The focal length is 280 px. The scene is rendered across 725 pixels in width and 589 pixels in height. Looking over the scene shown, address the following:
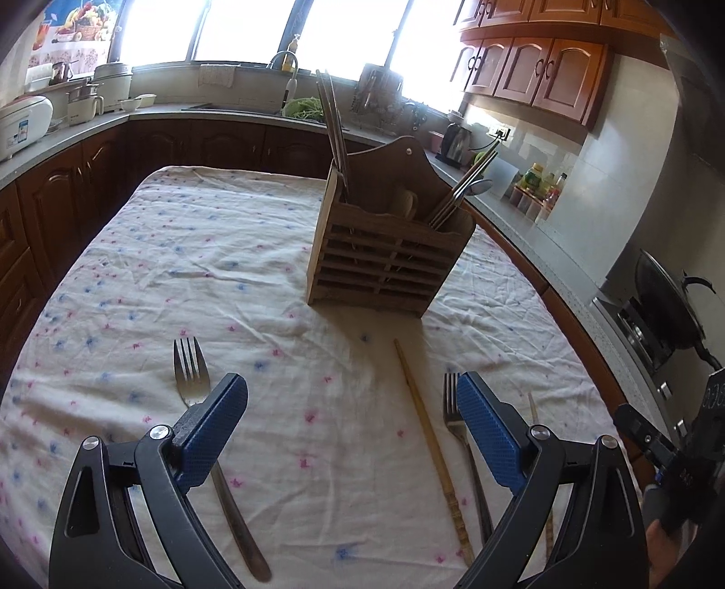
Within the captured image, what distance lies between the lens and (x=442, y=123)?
1549mm

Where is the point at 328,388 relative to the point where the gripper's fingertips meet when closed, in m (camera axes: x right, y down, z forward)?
(-0.017, 0.041, 0.095)

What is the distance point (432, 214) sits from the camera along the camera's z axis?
11.82 inches

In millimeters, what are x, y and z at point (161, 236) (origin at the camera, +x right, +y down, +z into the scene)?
(-247, -80, 304)

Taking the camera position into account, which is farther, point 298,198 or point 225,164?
point 225,164

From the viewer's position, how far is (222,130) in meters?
0.96

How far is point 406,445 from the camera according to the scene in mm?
203

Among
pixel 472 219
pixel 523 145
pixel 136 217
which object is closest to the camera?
pixel 472 219

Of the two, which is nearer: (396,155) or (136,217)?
(396,155)

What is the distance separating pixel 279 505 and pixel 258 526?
0.86 inches

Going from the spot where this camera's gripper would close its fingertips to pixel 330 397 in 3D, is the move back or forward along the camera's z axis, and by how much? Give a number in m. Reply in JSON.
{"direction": "forward", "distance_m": 0.089}

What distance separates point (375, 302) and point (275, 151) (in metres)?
1.07

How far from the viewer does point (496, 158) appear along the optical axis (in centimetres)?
90.0

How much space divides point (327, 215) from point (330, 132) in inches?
3.33

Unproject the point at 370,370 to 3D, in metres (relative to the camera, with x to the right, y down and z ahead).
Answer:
(0.020, 0.068, 0.253)

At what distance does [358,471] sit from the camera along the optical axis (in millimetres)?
177

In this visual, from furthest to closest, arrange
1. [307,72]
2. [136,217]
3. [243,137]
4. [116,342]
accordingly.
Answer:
[307,72] → [243,137] → [136,217] → [116,342]

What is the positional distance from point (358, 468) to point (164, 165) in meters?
1.41

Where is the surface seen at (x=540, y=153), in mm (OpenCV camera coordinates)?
(976, -731, 1031)

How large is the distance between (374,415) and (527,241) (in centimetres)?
65.0

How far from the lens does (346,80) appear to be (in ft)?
4.44

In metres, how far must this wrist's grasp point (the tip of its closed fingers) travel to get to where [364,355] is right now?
0.14

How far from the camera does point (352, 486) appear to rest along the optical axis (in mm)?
167

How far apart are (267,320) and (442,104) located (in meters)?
2.08

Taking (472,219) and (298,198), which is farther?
(298,198)

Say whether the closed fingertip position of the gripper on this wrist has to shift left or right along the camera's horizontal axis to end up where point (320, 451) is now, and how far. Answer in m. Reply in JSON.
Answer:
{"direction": "left", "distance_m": 0.021}

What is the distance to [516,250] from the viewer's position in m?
0.64
